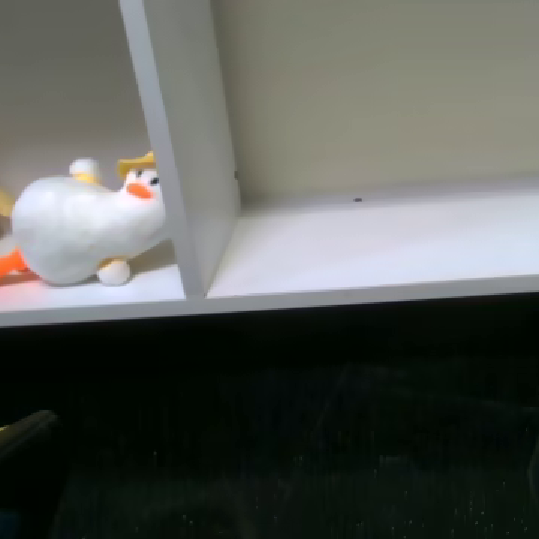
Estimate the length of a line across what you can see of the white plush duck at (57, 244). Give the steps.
Actual size ≈ 7.3 cm
Opposite edges: (53, 177), (60, 283)
Size in pixels = √((60 − 53)² + (283 − 177)²) = 106 px
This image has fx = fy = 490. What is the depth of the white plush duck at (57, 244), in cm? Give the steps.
Distance from the camera = focal length × actual size / size in pixels = 490 × 7.3 / 106 = 33.7 cm
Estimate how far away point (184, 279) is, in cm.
31.3
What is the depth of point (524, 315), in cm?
40.8
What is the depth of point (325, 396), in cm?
35.4
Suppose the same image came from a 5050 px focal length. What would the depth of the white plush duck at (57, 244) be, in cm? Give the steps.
Distance from the camera = focal length × actual size / size in pixels = 5050 × 7.3 / 106 = 347.8 cm
